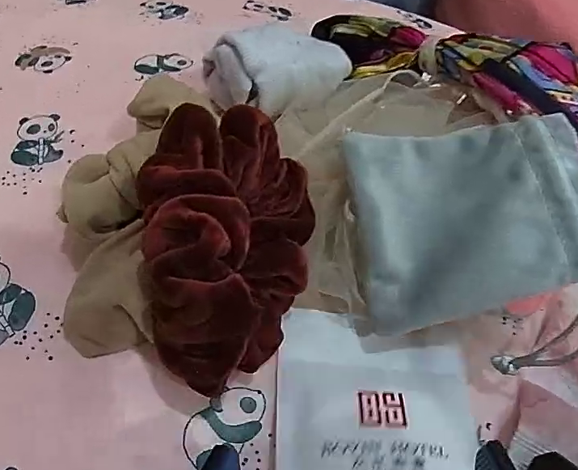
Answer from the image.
In camera coordinates, the spot at pixel (202,273) has a depth of twelve centimetres.
The depth of the spot at pixel (145,195) is thirteen centimetres.
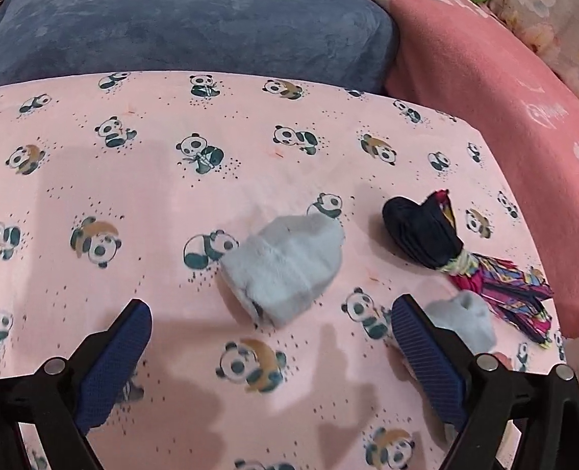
In camera coordinates, the spot at pixel (399,389) has a depth of seventeen centimetres.
The depth of the spot at pixel (168,162) is twenty centimetres.
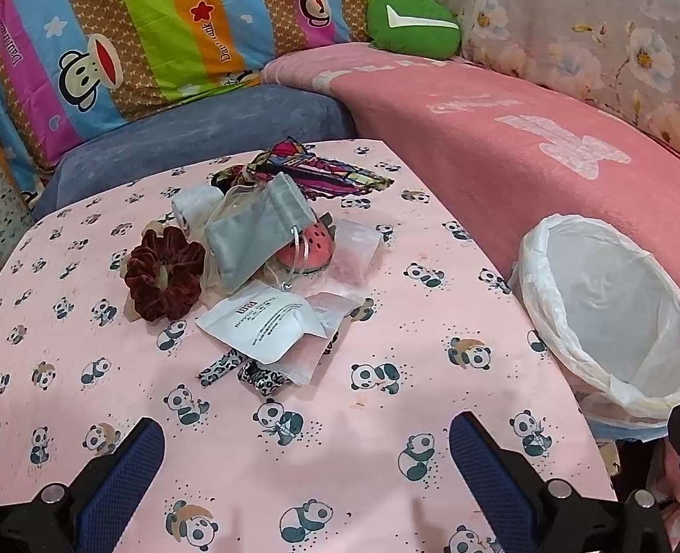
In camera coordinates, the spot at pixel (253,260) has a depth of twenty-eight centimetres.
The depth of the spot at pixel (568,201) is forty-one centimetres.
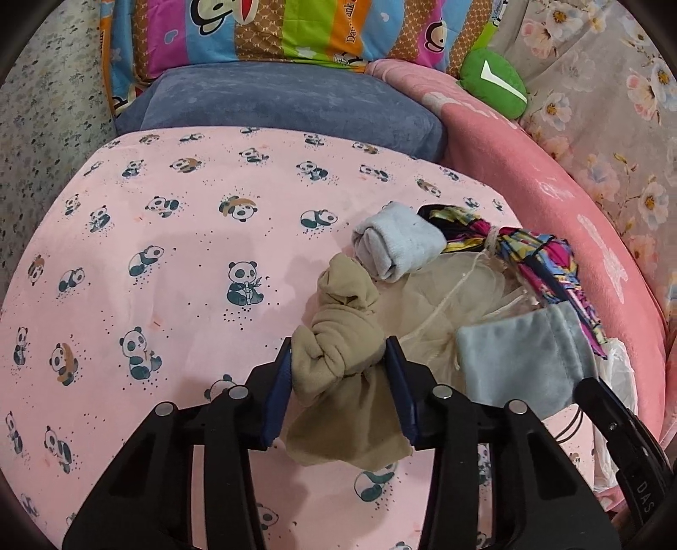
In camera coordinates, the spot at pixel (237,343) has a depth of fifteen centimetres.
The depth of the spot at pixel (216,375) is thirteen centimetres.
